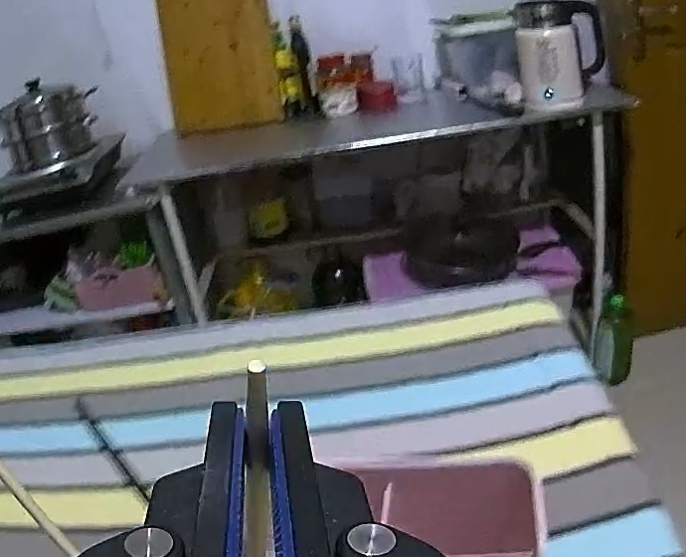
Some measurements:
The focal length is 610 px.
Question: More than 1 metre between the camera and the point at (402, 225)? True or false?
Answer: True.

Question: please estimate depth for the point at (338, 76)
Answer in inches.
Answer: The point at (338, 76) has a depth from the camera of 61.0 inches.

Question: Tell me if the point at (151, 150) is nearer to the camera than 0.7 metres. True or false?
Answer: False.

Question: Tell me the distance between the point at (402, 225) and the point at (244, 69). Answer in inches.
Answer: A straight line from the point at (402, 225) to the point at (244, 69) would be 23.0 inches long.

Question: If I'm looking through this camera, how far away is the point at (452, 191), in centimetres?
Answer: Along the camera's viewing axis, the point at (452, 191) is 161.2 centimetres out.

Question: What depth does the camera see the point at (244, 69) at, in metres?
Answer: Measured from the camera, the point at (244, 69) is 1.526 metres away.

